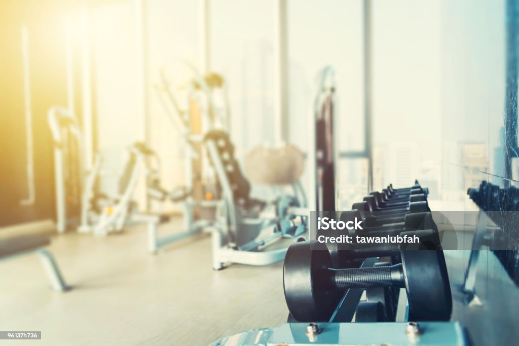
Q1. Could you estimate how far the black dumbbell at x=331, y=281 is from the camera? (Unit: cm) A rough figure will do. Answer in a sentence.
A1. The camera is separated from the black dumbbell at x=331, y=281 by 96 centimetres.

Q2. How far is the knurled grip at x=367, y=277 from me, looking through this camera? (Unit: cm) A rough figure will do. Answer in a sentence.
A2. Relative to the camera, the knurled grip at x=367, y=277 sits at a depth of 95 centimetres.

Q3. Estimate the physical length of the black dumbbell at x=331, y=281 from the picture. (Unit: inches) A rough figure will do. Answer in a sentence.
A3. Measured along its longest side, the black dumbbell at x=331, y=281 is about 13 inches.

